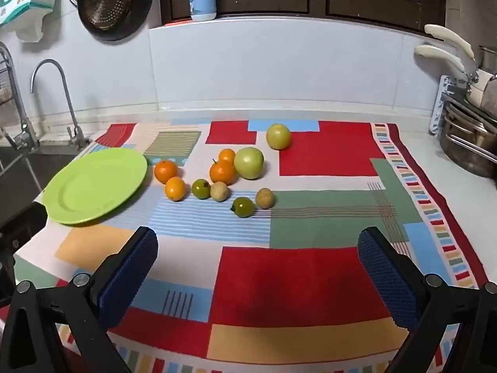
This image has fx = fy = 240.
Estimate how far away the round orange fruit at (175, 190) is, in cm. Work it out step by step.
True size: about 3.6 cm
Endpoints: (175, 176), (175, 201)
Size in pixels = 201 - 176 = 25 px
Distance = focal length * true size / size in pixels = 240 * 3.6 / 25 = 34.6 cm
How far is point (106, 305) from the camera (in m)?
0.057
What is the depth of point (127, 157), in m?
0.426
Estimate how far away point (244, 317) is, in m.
0.198
